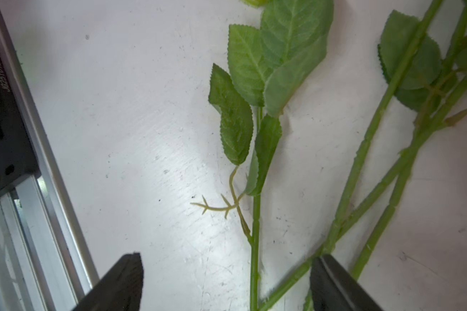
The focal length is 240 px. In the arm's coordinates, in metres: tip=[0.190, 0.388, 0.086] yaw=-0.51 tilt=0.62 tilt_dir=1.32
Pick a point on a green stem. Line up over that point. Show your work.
Green stem: pixel (258, 197)
Going straight down, the gripper lands at: (252, 225)
Error right in the image ≈ 0.005 m
Error up in the image ≈ 0.019 m
Image right, in the arm's axes = (cos(yaw), sin(yaw)) = (cos(-0.51), sin(-0.51)) = (0.873, -0.488)
Image up, in the arm's axes = (-sin(yaw), cos(yaw)) = (0.488, 0.873)
Move = error right · image right + error up · image up = 0.005 · (0.873, -0.488) + 0.019 · (0.488, 0.873) = (0.014, 0.014) m
Goal = tip + move = (0.190, 0.388) + (0.014, 0.014) = (0.204, 0.402) m
Length of the move = √(0.014² + 0.014²) = 0.01980 m
Already lined up (within 0.02 m)? 0.01980 < 0.02, so yes
